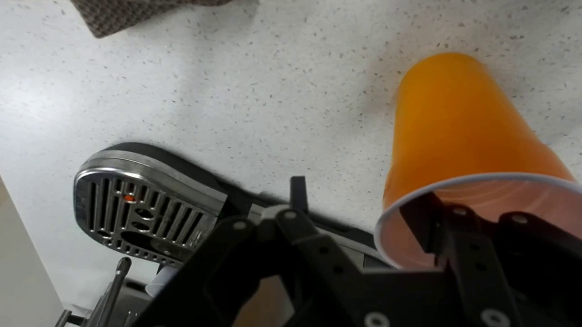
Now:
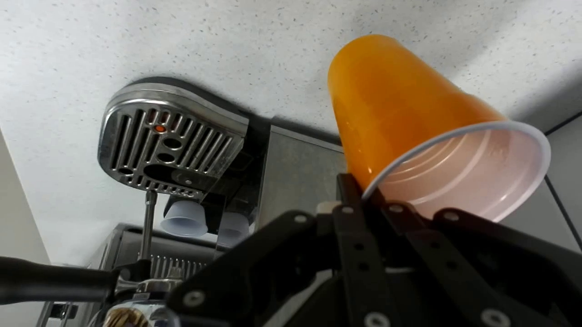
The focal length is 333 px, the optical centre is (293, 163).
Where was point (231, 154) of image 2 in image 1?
[206, 231]
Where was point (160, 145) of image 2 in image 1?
[132, 214]
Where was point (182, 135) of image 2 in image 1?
[152, 207]
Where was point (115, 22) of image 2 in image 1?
[89, 88]
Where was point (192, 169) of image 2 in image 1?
[169, 240]
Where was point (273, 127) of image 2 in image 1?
[253, 206]
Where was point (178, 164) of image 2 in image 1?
[154, 234]
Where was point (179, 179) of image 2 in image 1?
[158, 248]
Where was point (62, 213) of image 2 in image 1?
[66, 259]
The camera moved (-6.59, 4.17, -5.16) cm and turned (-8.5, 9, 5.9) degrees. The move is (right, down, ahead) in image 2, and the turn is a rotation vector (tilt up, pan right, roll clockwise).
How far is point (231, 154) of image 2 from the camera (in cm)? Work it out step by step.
Same point in image 1: (206, 231)
Lens distortion: small
Corrected for the turn = (206, 231) rotated by (8.5, -9, -5.9) degrees = (155, 194)
Disparity in x = 155 − 231 = -76 px
Pixels from centre = 155 − 293 = -138 px
Depth = (focal length × move right − pixels from centre × move ahead) / disparity = (333 × (-6.59) − (-138) × (-5.16)) / (-76) = (-2194.47 − 712.08) / (-76) = -2906.55 / (-76) = 38.2 cm
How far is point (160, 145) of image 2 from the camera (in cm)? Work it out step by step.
Same point in image 1: (132, 214)
Lens distortion: small
Corrected for the turn = (132, 214) rotated by (8.5, -9, -5.9) degrees = (69, 187)
Disparity in x = 69 − 160 = -91 px
Pixels from centre = 69 − 293 = -224 px
Depth = (focal length × move right − pixels from centre × move ahead) / disparity = (333 × (-6.59) − (-224) × (-5.16)) / (-91) = (-2194.47 − 1155.84) / (-91) = -3350.31 / (-91) = 36.8 cm
